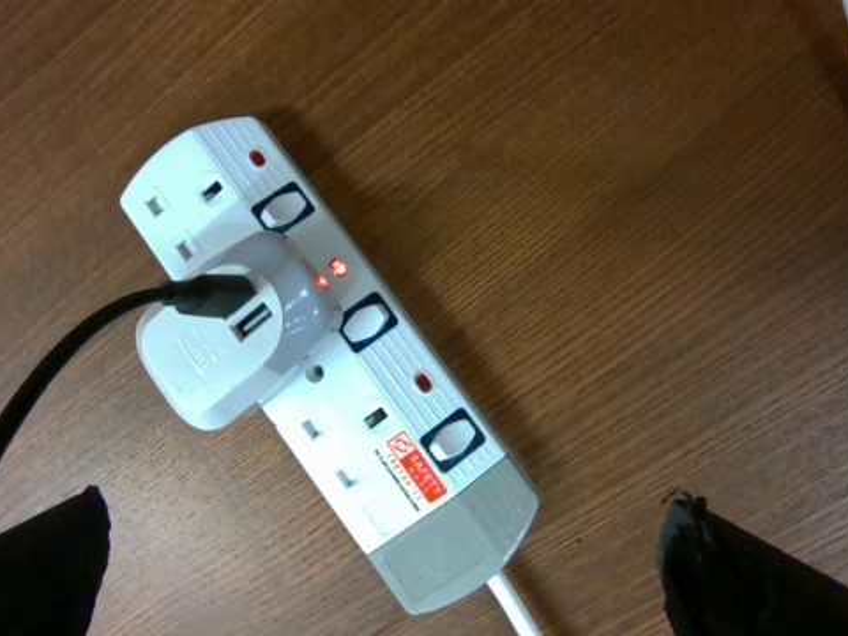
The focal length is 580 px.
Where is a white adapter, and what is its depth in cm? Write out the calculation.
Position in the image: (322, 354)
Edges: (145, 166), (466, 595)
Span in pixels = sqrt((466 - 145)^2 + (595 - 166)^2) = 536 px
Real span: about 20.8 cm
Distance from the camera = focal length * real span / span in pixels = 580 * 20.8 / 536 = 22.5 cm
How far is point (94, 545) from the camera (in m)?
0.092
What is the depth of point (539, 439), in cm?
22.7
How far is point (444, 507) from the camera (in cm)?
20.9
